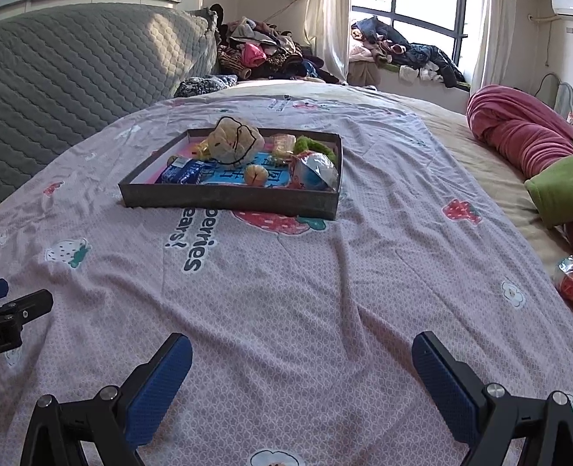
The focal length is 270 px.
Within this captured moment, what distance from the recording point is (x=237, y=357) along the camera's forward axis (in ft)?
0.51

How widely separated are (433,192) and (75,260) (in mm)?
484

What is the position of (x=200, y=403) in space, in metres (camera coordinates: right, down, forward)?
(-0.053, 0.099, 0.129)

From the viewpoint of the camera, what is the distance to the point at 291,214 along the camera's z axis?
307 mm

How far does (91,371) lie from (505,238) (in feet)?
1.52

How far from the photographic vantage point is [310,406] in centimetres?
13.2

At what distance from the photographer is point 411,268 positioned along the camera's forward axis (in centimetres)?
22.7

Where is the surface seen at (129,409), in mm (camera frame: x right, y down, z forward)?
(-48, 50, 56)

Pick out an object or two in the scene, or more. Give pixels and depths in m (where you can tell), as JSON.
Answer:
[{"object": "dark tray", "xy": [227, 202], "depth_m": 0.312}, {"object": "small orange fruit", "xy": [255, 176], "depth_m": 0.339}, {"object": "blue packet", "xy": [182, 172], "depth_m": 0.345}, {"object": "rolled pink quilt", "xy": [545, 141]}, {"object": "beige plush toy", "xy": [236, 139], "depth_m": 0.405}, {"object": "pink strawberry-print sheet", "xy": [306, 301], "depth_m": 0.195}]

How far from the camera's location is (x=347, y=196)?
1.121 ft

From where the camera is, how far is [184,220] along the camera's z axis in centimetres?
30.4

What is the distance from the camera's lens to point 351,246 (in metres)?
0.26

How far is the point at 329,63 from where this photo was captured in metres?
2.07

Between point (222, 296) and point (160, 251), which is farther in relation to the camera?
point (160, 251)

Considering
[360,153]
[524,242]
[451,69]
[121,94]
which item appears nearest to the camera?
[524,242]

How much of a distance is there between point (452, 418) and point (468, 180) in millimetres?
479

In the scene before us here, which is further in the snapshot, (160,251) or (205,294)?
(160,251)

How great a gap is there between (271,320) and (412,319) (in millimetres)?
107
